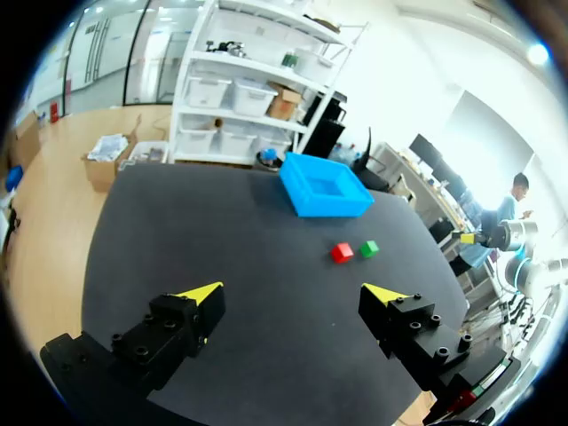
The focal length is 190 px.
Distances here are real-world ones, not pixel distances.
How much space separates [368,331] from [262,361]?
210 millimetres

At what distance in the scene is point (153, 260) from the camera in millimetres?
218

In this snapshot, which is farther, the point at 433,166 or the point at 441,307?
the point at 433,166

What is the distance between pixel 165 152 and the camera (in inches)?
45.56

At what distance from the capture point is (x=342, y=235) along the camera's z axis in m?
0.45

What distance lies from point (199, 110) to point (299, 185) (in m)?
1.13

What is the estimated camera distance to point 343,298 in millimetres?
324

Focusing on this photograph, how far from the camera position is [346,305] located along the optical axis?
12.41 inches

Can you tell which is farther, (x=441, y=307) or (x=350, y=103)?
(x=350, y=103)

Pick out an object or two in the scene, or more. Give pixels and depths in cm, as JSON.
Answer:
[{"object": "red cube", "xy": [342, 253], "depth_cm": 36.8}, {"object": "blue box", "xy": [328, 207], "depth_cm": 44.0}, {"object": "green cube", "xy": [370, 249], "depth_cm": 41.5}]

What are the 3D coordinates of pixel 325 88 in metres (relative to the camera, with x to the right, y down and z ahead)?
(0.264, -1.030, 1.223)

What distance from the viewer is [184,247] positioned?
0.26 metres

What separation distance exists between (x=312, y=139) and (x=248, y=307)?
69.23 inches

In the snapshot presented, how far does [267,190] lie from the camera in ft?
1.47

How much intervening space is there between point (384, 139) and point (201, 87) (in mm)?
2525

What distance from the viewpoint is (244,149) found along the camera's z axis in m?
1.48

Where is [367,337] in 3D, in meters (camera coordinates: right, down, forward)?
(0.143, 0.228, 0.280)

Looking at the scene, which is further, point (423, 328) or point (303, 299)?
point (303, 299)
